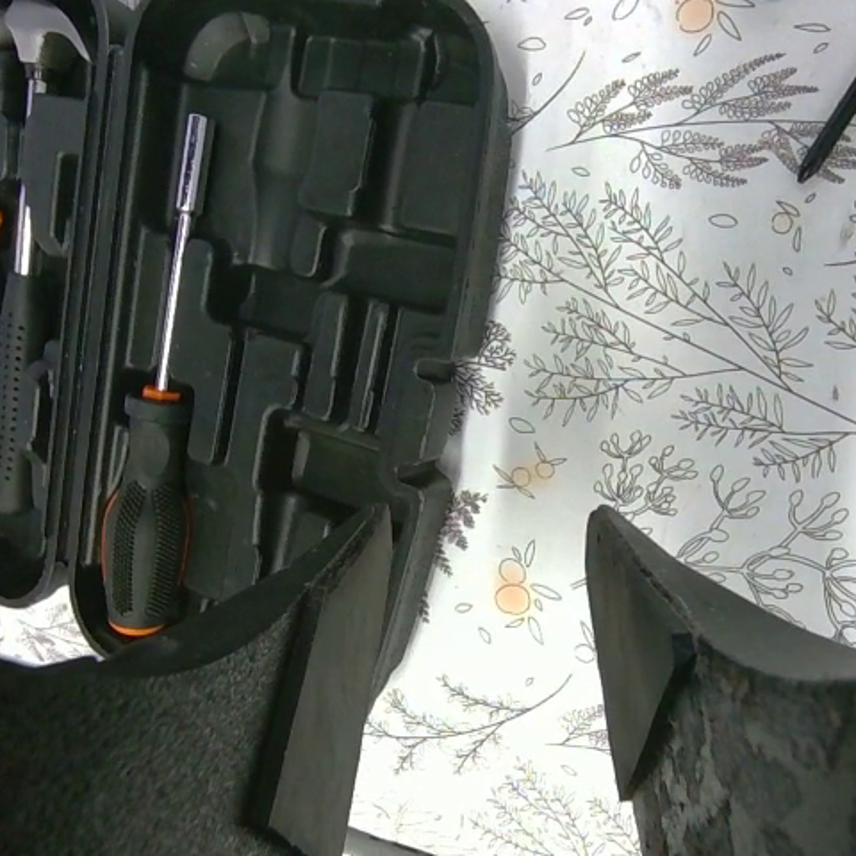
Which side of the hammer at (41, 31) is the midpoint between the hammer at (41, 31) and the metal shaft at (200, 132), left or right? Answer in JSON.
Answer: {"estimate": "right"}
In the camera's view, which direction should the gripper travel to reach the hammer at (41, 31), right or left? Answer in JSON.
Answer: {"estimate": "left"}
If a hook dragged the metal shaft at (200, 132) horizontally until it reached the nearer side edge of the picture, would it move left or right? Answer in JSON.
Answer: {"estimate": "left"}
If this photo were rotated 180 degrees, which would then sit nearer the top edge, the metal shaft at (200, 132) or the screwdriver at (148, 509)? Answer in JSON.
Answer: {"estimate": "the screwdriver"}
To slide the screwdriver at (148, 509) away from the centre of the photo, which side of it should I push, left or right? Answer in JSON.
Answer: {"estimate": "right"}
